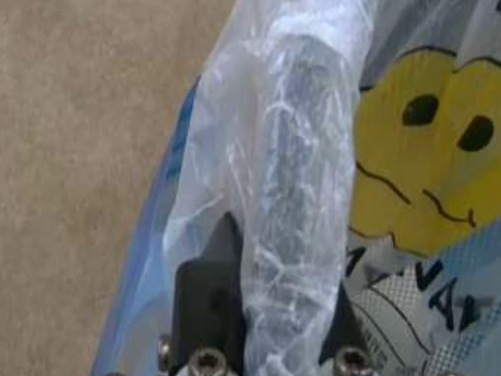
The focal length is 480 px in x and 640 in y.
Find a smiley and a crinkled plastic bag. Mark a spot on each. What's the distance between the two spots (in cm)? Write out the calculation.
Smiley: at (455, 147), depth ≈ 19.2 cm
Crinkled plastic bag: at (432, 75), depth ≈ 17.5 cm
Difference across the image ≈ 2.4 cm
Depth difference = 19.2 − 17.5 = 1.7 cm
Distance = √(difference across the image² + depth difference²) = √(2.4² + 1.7²) = 2.9 cm
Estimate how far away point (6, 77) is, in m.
0.59
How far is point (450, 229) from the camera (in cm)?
21.6
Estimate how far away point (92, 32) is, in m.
0.66
